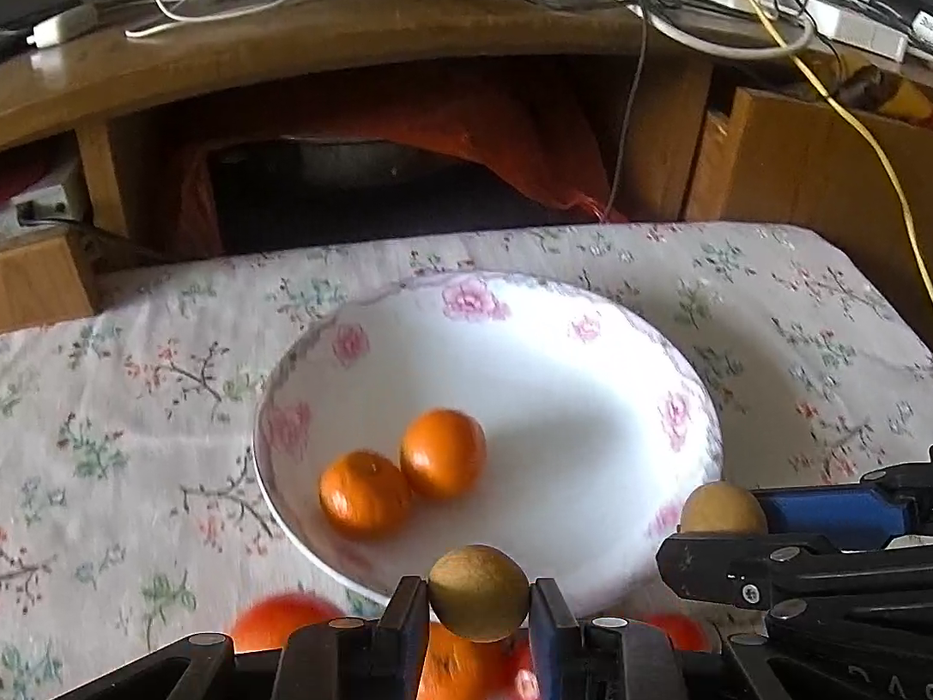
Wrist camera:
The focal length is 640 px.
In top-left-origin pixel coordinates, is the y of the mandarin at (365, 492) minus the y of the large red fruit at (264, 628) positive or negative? negative
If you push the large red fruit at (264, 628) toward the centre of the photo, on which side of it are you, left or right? left
